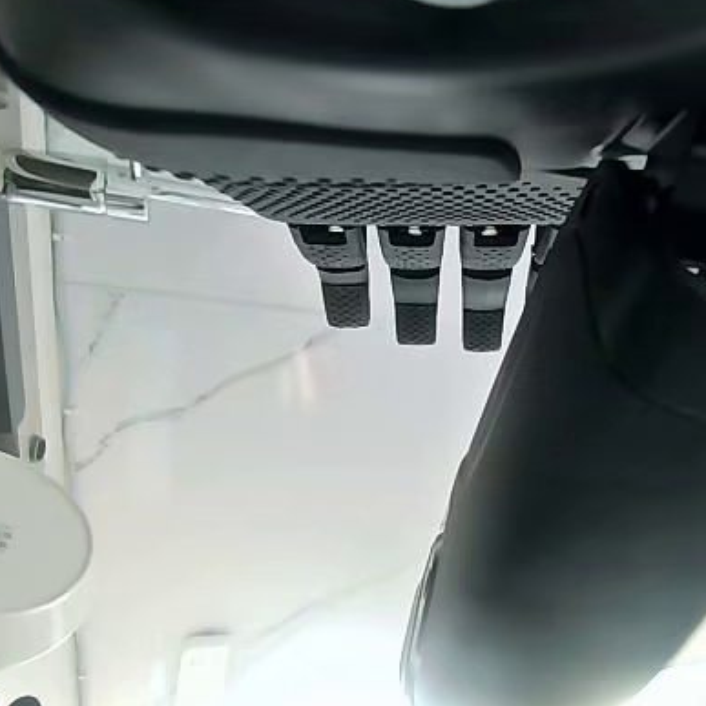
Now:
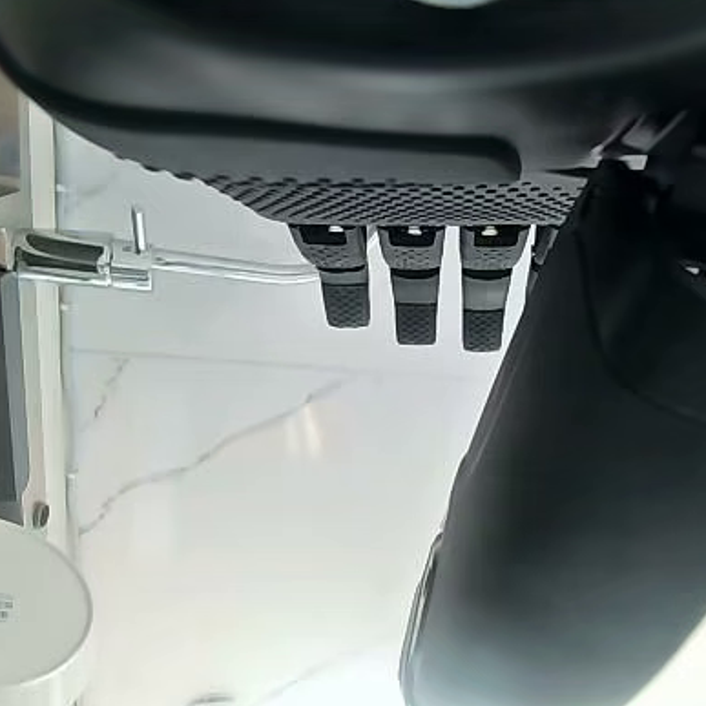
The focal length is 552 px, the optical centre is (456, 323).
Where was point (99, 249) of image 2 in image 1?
[92, 173]
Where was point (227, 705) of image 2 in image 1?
[223, 639]
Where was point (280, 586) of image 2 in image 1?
[276, 527]
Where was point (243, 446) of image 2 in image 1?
[241, 388]
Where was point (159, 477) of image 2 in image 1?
[156, 416]
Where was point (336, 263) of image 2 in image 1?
on the gripper
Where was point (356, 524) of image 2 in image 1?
[353, 470]
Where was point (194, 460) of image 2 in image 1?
[191, 401]
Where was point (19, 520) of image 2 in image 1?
[16, 453]
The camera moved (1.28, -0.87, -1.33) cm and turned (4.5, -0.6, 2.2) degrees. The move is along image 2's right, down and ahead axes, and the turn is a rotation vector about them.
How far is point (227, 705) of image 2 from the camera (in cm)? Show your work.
Match in image 1: (223, 639)
Lens distortion: small
Corrected for the turn = (223, 639) rotated by (-4.5, 0.6, -2.2) degrees = (232, 707)
Parallax in x = 232 - 227 = 5 px, too small to triangulate
Estimated depth ≈ 87.7 cm
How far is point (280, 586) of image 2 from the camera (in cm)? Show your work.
Match in image 1: (276, 527)
Lens distortion: small
Corrected for the turn = (276, 527) rotated by (-4.5, 0.6, -2.2) degrees = (285, 584)
Parallax in x = 285 - 280 = 5 px, too small to triangulate
Estimated depth ≈ 81.8 cm
